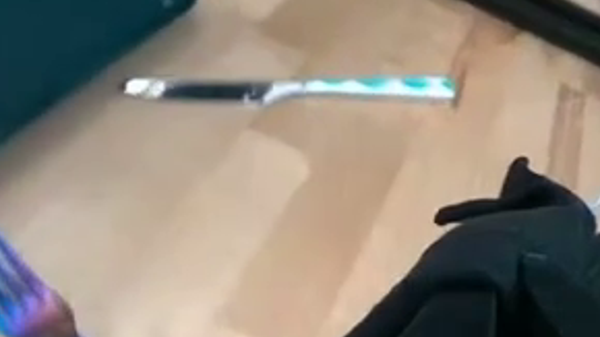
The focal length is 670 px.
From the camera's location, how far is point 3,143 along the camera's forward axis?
0.350 metres

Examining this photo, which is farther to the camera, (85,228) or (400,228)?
(400,228)

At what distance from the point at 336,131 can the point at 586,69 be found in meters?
0.313

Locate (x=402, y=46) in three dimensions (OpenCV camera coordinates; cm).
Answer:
(8.5, -10.0, 54.2)

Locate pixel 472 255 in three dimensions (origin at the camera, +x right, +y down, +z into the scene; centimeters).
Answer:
(2.7, 1.4, 10.1)

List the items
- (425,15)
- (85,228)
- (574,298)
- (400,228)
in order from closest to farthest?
(574,298) < (85,228) < (400,228) < (425,15)

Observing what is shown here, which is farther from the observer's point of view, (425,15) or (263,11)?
(425,15)

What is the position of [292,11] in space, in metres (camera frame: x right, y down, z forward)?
(-0.003, -0.123, 0.532)

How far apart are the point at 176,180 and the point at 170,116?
0.052m

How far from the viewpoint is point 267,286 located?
1.101 ft

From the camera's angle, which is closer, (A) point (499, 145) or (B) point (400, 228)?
(B) point (400, 228)

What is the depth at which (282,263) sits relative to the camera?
1.139ft

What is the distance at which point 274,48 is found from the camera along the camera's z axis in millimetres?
487

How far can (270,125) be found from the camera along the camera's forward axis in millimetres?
425

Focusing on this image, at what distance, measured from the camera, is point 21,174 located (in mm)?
349

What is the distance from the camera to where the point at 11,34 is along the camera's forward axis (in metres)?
0.419

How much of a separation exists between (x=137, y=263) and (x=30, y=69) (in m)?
0.145

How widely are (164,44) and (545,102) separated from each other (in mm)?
305

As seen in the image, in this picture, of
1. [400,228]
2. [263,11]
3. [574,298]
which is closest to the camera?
[574,298]

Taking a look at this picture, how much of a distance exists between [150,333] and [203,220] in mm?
71

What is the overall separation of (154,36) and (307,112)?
0.112m

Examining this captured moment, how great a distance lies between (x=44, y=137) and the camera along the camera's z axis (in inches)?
14.60

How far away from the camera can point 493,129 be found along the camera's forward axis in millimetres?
490
